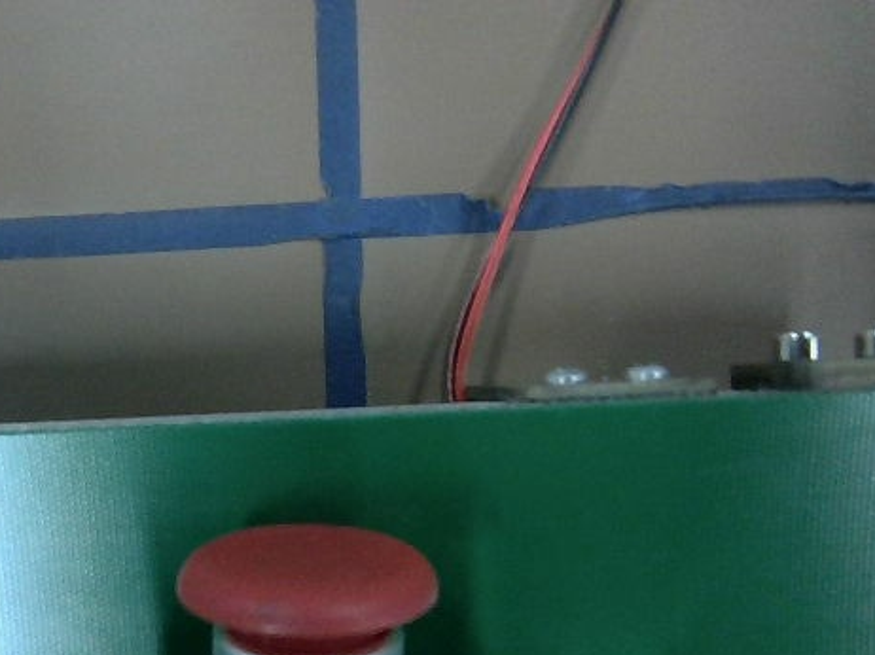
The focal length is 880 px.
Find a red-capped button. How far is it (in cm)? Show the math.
Location: (296, 591)
Edge pixels: (178, 593), (436, 593)
Span in pixels = 436 − 178 = 258 px
Real span ≈ 4.1 cm
Distance = focal length × real span ÷ span in pixels = 880 × 4.1 ÷ 258 = 14.0 cm
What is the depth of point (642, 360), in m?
0.222
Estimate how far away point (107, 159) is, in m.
0.221
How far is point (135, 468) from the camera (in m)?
0.156
